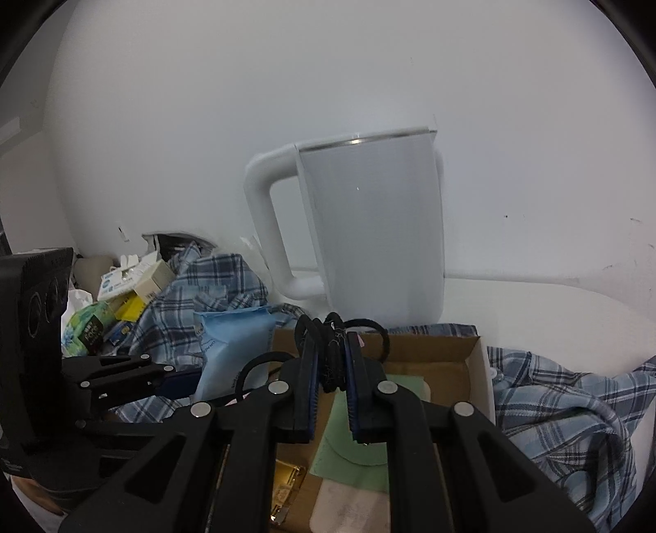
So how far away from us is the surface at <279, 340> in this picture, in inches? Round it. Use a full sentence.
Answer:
The depth of the surface at <279, 340> is 10 inches.
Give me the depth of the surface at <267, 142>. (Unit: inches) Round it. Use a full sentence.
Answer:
The surface at <267, 142> sits 13 inches from the camera.
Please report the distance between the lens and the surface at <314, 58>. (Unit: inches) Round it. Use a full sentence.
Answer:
The z-distance from the camera to the surface at <314, 58> is 9 inches.
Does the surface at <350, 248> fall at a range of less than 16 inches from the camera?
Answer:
Yes.
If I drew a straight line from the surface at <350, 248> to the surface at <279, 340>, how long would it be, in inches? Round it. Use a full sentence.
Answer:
The real-world distance between the surface at <350, 248> and the surface at <279, 340> is approximately 5 inches.
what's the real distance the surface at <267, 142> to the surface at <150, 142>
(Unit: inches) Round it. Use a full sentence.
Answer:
The real-world distance between the surface at <267, 142> and the surface at <150, 142> is approximately 14 inches.
